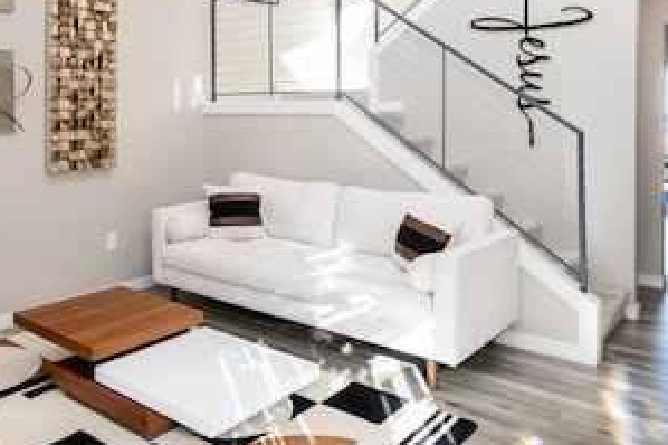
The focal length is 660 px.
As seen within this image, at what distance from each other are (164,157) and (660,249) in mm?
4033

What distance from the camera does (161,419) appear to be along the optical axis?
9.47 feet

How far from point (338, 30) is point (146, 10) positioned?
1470mm

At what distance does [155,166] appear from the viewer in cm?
505

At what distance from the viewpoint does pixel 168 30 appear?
499 cm

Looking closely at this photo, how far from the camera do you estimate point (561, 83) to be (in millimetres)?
5216

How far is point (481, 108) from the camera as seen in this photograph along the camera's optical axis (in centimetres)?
557

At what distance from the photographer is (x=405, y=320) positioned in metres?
3.66

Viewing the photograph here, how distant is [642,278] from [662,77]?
1.63 m

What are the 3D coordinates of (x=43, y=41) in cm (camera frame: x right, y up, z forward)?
(-189, 117, 397)

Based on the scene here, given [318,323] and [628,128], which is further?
[628,128]

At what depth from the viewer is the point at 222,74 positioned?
5632 mm

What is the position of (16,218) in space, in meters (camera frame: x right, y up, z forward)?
(-2.04, 0.01, 4.01)

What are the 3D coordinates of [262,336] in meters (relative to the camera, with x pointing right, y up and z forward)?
(-0.47, -0.70, 4.29)

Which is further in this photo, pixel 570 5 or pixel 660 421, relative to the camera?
pixel 570 5

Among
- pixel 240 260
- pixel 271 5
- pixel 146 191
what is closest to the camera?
pixel 240 260

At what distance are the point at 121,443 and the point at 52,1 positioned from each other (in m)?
2.78

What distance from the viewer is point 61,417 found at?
9.78ft

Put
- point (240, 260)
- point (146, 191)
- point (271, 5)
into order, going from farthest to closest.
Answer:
point (271, 5), point (146, 191), point (240, 260)

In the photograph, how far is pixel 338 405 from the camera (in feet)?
11.1

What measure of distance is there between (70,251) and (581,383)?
3130mm

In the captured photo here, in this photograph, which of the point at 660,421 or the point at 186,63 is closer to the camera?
the point at 660,421

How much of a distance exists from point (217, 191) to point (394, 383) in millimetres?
1930
